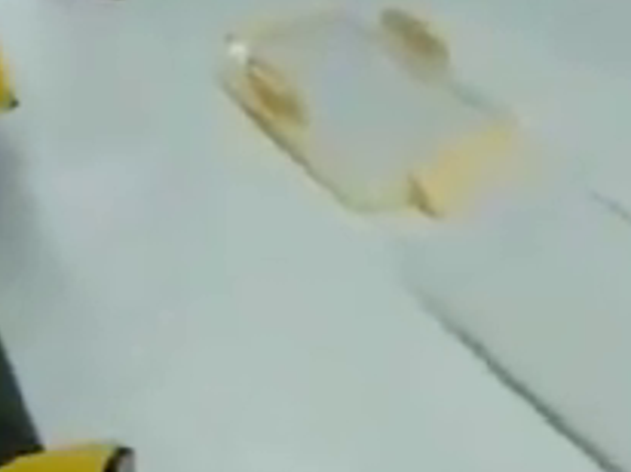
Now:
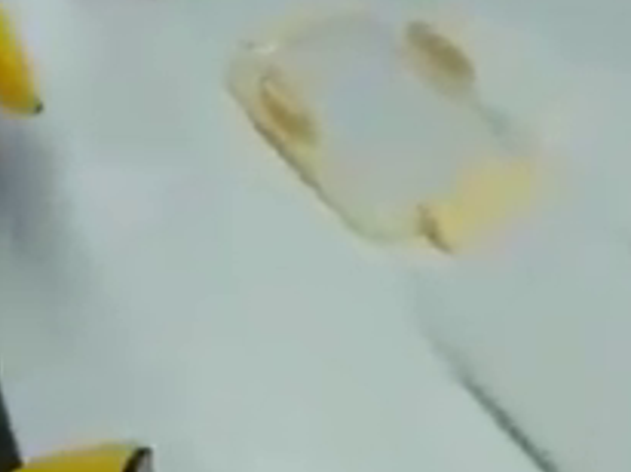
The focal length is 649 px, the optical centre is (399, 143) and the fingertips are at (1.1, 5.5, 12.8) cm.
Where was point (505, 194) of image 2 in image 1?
[486, 167]
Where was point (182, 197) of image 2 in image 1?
[172, 180]
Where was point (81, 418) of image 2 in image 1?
[82, 402]
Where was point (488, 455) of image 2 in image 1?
[487, 408]
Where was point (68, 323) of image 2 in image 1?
[55, 314]
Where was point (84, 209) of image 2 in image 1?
[62, 203]
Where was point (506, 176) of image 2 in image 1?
[486, 151]
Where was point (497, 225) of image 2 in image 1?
[481, 194]
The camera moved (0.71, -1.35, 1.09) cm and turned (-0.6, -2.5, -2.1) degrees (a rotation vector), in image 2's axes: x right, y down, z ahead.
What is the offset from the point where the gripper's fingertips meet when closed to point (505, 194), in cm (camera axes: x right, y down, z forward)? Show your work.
Match in image 1: (486, 167)
Lens distortion: small
Corrected for the turn = (486, 167) rotated by (0.6, 2.5, 2.1) degrees = (514, 164)
Parallax in y = 164 - 194 = -30 px
Pixels from centre = 164 - 143 = 21 px
Depth = (focal length × move down - pixels from centre × move ahead) / parallax = (649 × (-1.35) - 21 × 1.09) / (-30) = (-876.15 - 22.89) / (-30) = -899.04 / (-30) = 30.0 cm
Right of the camera = (x - centre x) × depth / focal length = (505 - 399) × 30.0 / 649 = 4.9 cm
Down from the camera = (y - centre y) × depth / focal length = (194 - 143) × 30.0 / 649 = 2.4 cm
From the fingertips = (right, down, depth) - fingertips = (4.9, 2.4, 30.0) - (1.1, 5.5, 12.8) = (3.8, -3.1, 17.2) cm
If I closed now, would that point be between the fingertips? no
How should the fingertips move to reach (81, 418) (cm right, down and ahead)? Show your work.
Match in image 1: (82, 402)
Lens distortion: too large to triangulate
Estimated depth ≈ 20.2 cm
Right of the camera ≈ -11.7 cm
Down from the camera ≈ 10.1 cm
From the fingertips = (right, down, depth) - fingertips = (-11.7, 10.1, 20.2) - (1.1, 5.5, 12.8) = (-12.8, 4.6, 7.4) cm
If I closed now, would that point be between the fingertips? no
